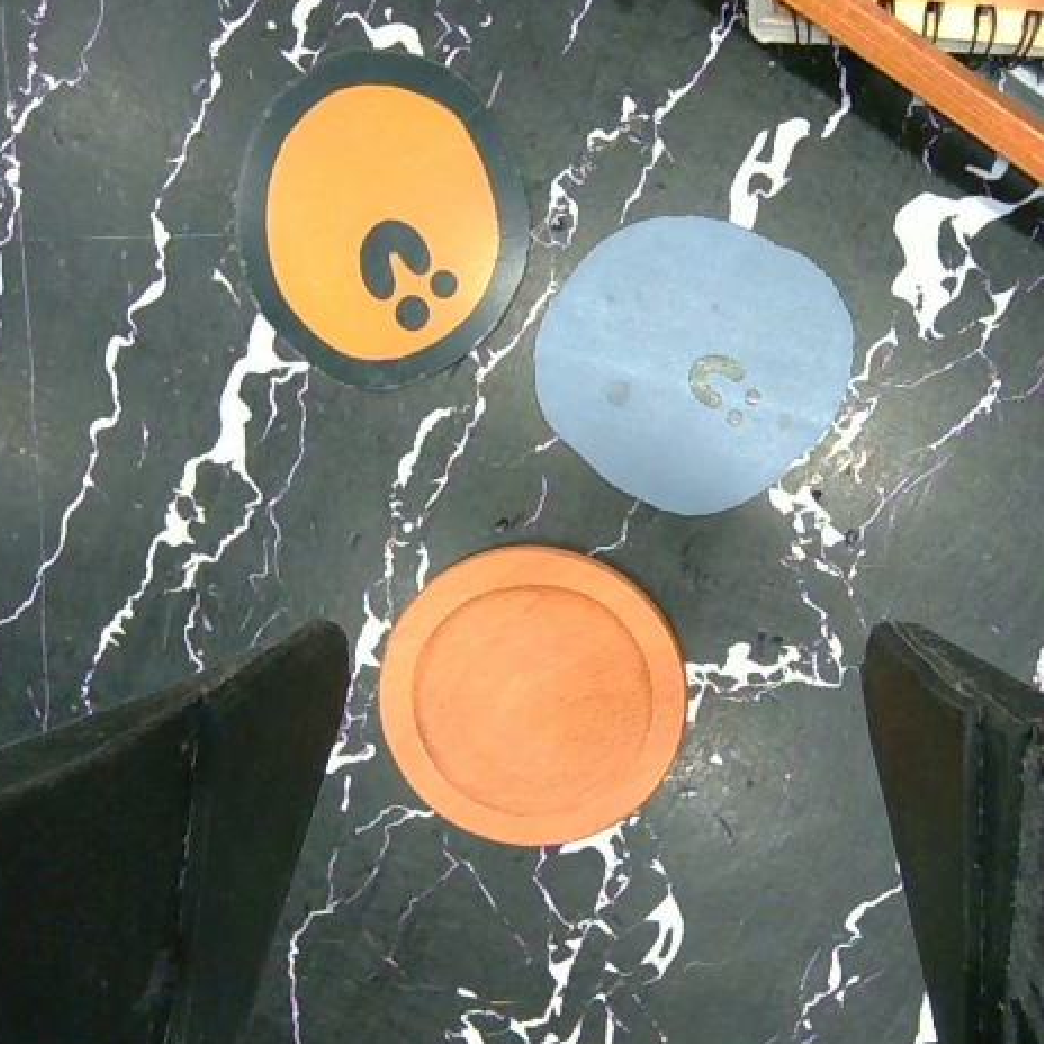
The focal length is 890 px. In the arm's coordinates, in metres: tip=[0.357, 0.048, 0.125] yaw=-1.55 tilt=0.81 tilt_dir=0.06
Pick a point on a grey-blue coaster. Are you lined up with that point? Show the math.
Grey-blue coaster: pixel (698, 343)
Where the gripper would land if it went straight down: (626, 568)
Gap right in the image ≈ 0.020 m
Gap up in the image ≈ 0.064 m
Image right, in the arm's axes = (cos(yaw), sin(yaw)) = (cos(-1.55), sin(-1.55)) = (0.021, -1.000)
Image up, in the arm's axes = (-sin(yaw), cos(yaw)) = (1.000, 0.021)
Move = gap right × image right + gap up × image up = 0.020 × (0.021, -1.000) + 0.064 × (1.000, 0.021) = (0.064, -0.019) m
Target = tip + move = (0.357, 0.048) + (0.064, -0.019) = (0.421, 0.029) m
Distance to move = √(0.064² + (-0.019)²) = 0.067 m
Lined up (within 0.02 m)? 0.067 ≥ 0.02, so no
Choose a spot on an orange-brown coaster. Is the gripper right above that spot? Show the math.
Orange-brown coaster: pixel (532, 669)
Where the gripper would land if it went straight down: (626, 568)
Gap right in the image ≈ -0.027 m
Gap up in the image ≈ -0.029 m
Image right, in the arm's axes = (cos(yaw), sin(yaw)) = (cos(-1.55), sin(-1.55)) = (0.021, -1.000)
Image up, in the arm's axes = (-sin(yaw), cos(yaw)) = (1.000, 0.021)
Move = gap right × image right + gap up × image up = -0.027 × (0.021, -1.000) + (-0.029) × (1.000, 0.021) = (-0.030, 0.026) m
Target = tip + move = (0.357, 0.048) + (-0.030, 0.026) = (0.327, 0.074) m
Distance to move = √((-0.030)² + 0.026²) = 0.040 m
Lined up (within 0.02 m)? 0.040 ≥ 0.02, so no
